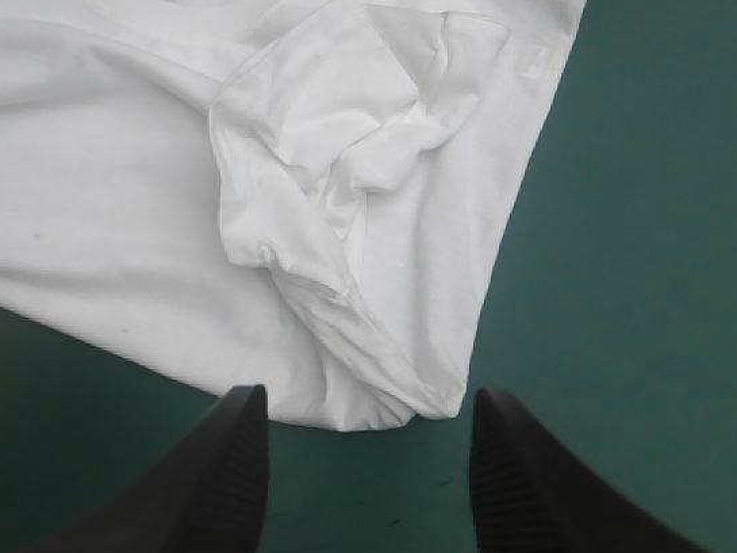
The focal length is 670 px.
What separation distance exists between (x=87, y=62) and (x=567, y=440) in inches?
13.01

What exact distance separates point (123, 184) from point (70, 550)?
32.8 cm

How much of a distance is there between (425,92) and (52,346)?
0.245 meters

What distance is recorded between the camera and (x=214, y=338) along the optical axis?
0.360 metres

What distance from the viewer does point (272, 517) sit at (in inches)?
13.77

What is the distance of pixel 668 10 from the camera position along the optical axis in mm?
399

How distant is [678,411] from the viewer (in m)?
0.362

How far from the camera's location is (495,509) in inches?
4.12

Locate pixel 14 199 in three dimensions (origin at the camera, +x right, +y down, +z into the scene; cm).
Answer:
(-19.6, -4.3, 36.9)

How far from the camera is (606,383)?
0.363m

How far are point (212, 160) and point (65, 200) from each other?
84mm

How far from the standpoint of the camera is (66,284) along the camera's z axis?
363 millimetres

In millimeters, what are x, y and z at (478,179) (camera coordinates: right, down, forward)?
(62, -55, 377)

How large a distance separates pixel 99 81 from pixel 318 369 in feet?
0.661

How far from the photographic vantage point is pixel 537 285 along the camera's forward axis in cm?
37.1

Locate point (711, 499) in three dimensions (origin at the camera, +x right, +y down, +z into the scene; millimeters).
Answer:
(178, 116, 355)

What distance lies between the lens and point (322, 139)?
1.212 ft

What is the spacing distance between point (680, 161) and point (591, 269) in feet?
0.272
